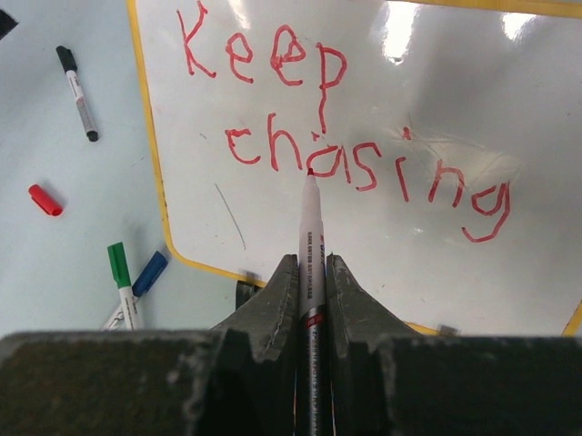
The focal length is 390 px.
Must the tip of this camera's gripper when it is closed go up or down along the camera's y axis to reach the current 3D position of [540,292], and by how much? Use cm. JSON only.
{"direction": "down", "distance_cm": 2.7}

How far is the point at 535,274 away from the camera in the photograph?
0.721 feet

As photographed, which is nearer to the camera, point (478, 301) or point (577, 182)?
point (577, 182)

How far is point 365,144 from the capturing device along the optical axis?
0.728 feet

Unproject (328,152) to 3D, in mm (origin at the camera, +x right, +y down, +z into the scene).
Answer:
(23, -39, 233)

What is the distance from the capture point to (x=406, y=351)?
0.036 meters

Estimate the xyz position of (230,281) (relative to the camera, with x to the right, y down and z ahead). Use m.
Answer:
(-0.051, 0.054, 0.338)

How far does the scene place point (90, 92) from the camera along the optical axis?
448mm

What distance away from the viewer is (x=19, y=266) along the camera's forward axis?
39.3 centimetres

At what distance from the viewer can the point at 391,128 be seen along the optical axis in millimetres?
211

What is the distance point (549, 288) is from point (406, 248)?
0.284ft

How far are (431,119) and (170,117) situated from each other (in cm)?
16.7

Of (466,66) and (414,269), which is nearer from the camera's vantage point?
(466,66)

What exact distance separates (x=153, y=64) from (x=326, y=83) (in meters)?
0.114

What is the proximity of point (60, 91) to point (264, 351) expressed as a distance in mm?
500

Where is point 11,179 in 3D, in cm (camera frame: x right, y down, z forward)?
(-29.7, -4.1, 43.2)

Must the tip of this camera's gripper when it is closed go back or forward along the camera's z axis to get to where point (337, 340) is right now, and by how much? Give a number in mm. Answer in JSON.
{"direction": "back", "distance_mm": 66}

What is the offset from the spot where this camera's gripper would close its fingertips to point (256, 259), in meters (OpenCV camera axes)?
(-0.035, 0.014, 0.150)

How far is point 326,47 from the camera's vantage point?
204 millimetres

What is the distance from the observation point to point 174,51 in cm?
24.0

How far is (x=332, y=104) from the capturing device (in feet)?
0.715

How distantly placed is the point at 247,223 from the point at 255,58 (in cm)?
11.3

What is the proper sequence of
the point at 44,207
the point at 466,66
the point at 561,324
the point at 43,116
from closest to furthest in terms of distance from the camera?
1. the point at 466,66
2. the point at 561,324
3. the point at 44,207
4. the point at 43,116

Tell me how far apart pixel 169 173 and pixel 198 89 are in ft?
0.233

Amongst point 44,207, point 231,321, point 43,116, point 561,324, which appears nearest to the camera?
point 231,321

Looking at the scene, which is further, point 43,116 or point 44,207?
point 43,116

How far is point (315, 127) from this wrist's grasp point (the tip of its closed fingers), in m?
0.107
